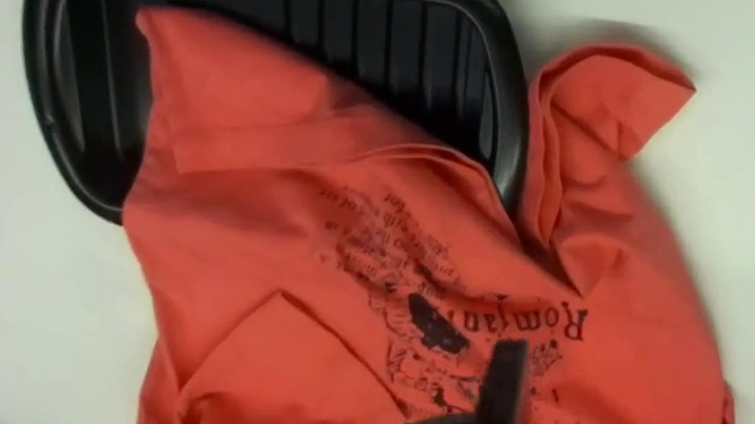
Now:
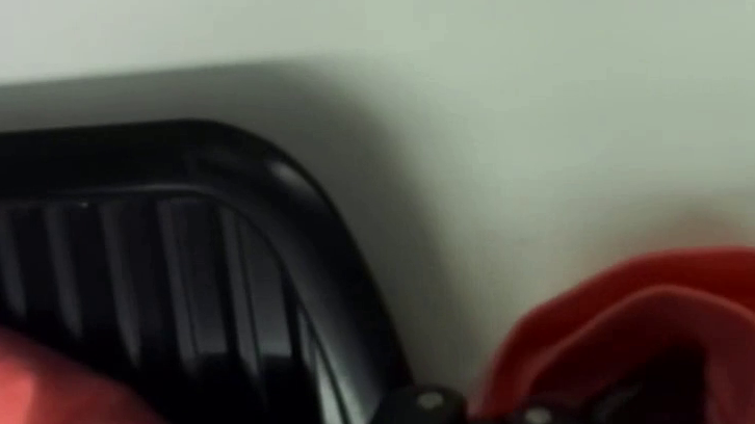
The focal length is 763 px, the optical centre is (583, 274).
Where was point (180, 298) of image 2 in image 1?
[397, 50]
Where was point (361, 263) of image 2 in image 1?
[517, 51]
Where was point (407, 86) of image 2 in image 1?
out of view
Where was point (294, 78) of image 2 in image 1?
out of view
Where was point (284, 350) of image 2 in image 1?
[448, 85]
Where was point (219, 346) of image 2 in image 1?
[413, 78]
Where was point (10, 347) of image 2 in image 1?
[304, 58]
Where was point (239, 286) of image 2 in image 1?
[432, 50]
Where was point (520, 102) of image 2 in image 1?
out of view
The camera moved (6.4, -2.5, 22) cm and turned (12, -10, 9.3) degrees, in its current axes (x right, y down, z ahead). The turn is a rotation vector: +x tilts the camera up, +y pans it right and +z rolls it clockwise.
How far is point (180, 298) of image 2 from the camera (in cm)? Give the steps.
Match in image 1: (397, 50)
Lens distortion: small
With the camera's turn undone = (397, 50) rotated by (-12, 10, -9.3) degrees = (519, 240)
Shift in x = 519 - 180 = 339 px
Pixels from centre = 519 - 583 = -64 px
Depth = (focal length · move right - pixels from centre · move ahead) / shift = (763 · 6.4 - (-64) · 22) / 339 = (4883.2 - (-1408)) / 339 = 6291.2 / 339 = 18.6 cm
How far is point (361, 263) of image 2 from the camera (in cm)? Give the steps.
Match in image 1: (517, 51)
Lens distortion: small
With the camera's turn undone = (517, 51) rotated by (-12, 10, -9.3) degrees = (629, 219)
Shift in x = 629 - 361 = 268 px
Pixels from centre = 629 - 583 = 46 px
Depth = (focal length · move right - pixels from centre · move ahead) / shift = (763 · 6.4 - 46 · 22) / 268 = (4883.2 - 1012) / 268 = 3871.2 / 268 = 14.4 cm
